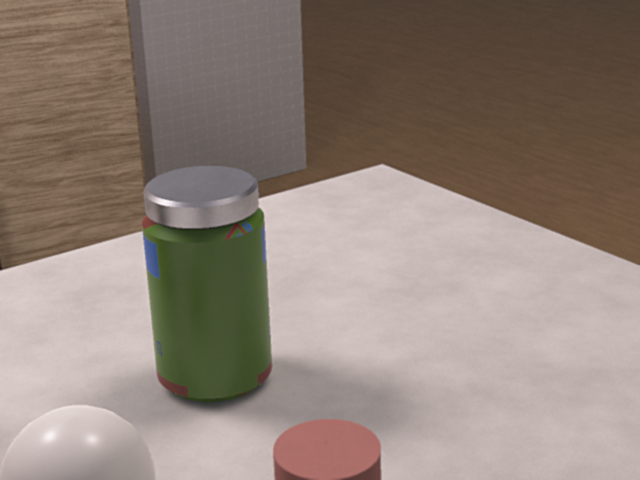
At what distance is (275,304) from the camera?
71.2cm

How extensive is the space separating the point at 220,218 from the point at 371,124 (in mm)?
2918

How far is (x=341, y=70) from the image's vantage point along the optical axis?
407.3 centimetres

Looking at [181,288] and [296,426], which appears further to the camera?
[181,288]

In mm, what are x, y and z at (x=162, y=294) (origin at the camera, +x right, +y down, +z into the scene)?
(-82, 28, 581)

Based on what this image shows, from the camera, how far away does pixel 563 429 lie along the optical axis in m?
0.570

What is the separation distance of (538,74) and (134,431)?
3.625m

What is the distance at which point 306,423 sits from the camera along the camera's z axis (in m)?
0.320

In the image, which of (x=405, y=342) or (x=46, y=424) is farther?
(x=405, y=342)

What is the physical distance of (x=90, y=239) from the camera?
1.829 meters

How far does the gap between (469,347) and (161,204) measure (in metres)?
0.207

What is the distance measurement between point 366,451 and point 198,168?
0.324 meters

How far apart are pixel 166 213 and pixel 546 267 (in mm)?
300

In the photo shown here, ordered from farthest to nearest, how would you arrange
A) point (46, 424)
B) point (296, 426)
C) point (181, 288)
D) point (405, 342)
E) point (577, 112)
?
1. point (577, 112)
2. point (405, 342)
3. point (181, 288)
4. point (46, 424)
5. point (296, 426)

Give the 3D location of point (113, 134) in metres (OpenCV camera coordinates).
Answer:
(-0.331, -0.169, 1.783)

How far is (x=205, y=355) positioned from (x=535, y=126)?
2.915m

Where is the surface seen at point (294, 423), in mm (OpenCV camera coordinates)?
(-13, 96, 583)

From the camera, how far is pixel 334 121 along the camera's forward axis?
3492 mm

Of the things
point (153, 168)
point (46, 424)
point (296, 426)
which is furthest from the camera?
point (153, 168)

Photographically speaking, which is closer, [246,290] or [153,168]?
[246,290]

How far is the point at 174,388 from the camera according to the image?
0.601 metres

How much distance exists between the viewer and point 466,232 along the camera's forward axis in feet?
2.664

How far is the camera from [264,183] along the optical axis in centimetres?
299.0
